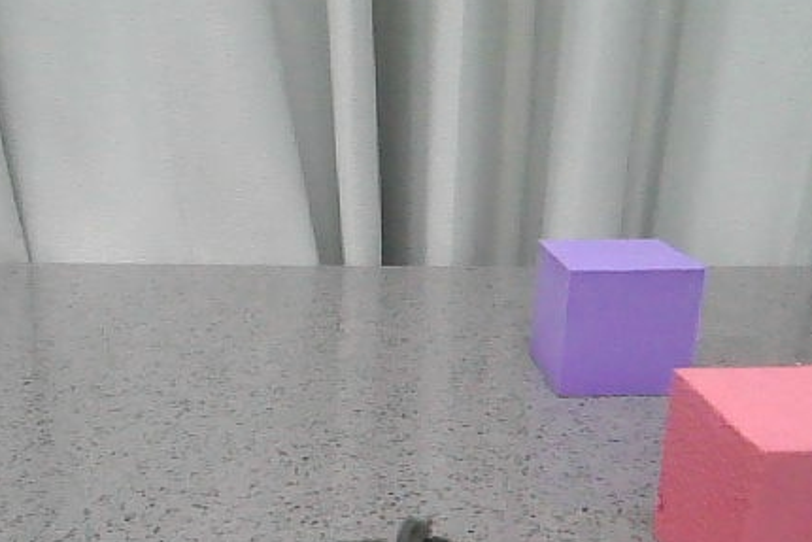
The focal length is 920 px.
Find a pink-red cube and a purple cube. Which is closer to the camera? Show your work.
Pink-red cube: pixel (807, 499), depth ≈ 24.0 cm
Purple cube: pixel (614, 314), depth ≈ 40.9 cm
Comparison: 24.0 < 40.9
Answer: pink-red cube
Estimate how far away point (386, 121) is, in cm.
64.3
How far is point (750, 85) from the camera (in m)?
0.62
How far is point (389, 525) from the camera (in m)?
0.31
